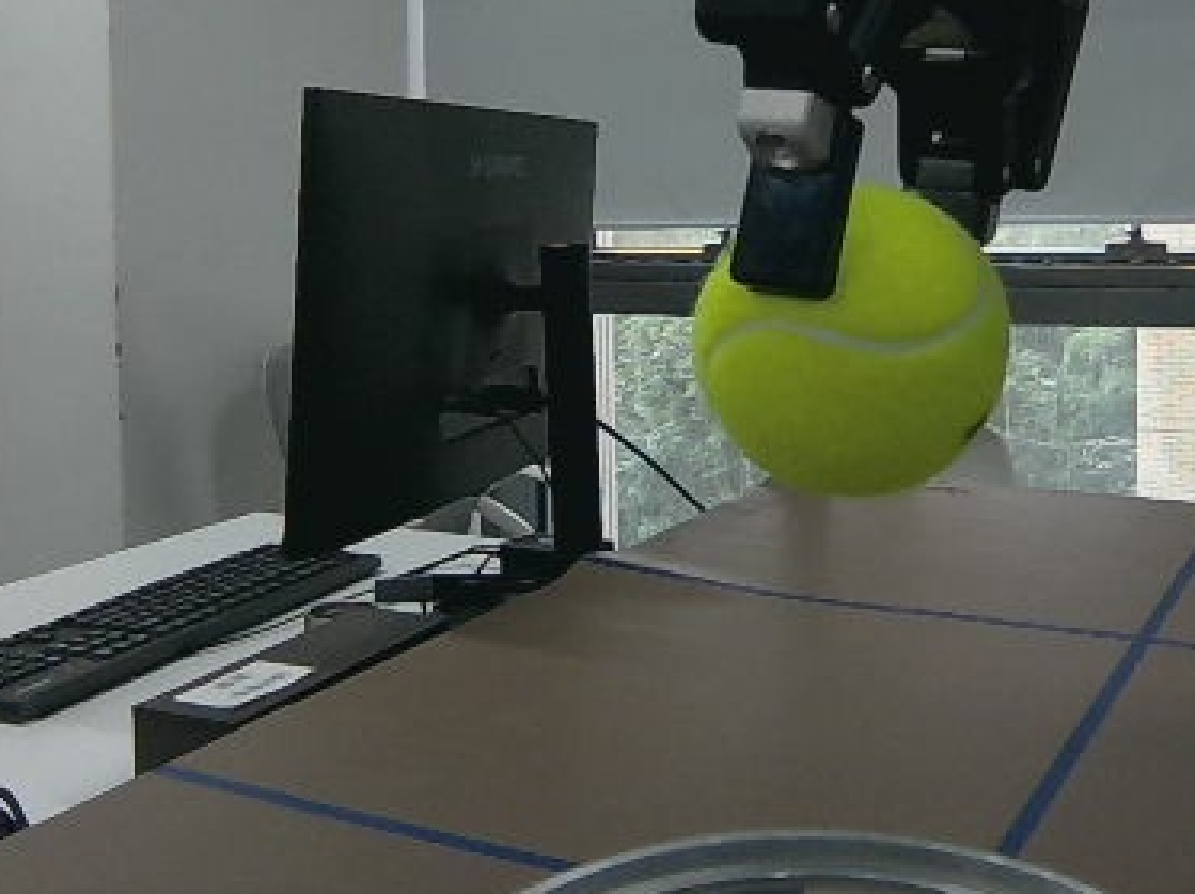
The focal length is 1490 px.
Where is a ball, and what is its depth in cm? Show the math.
Position in the image: (850, 338)
Edge pixels: (717, 423), (999, 278)
Apparent size = √((999 − 717)² + (423 − 278)²) = 317 px
True size ≈ 6.8 cm
Distance = focal length × true size / apparent size = 1490 × 6.8 / 317 = 32.0 cm
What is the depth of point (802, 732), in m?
0.760
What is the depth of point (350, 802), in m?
0.682
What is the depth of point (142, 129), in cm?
230.6
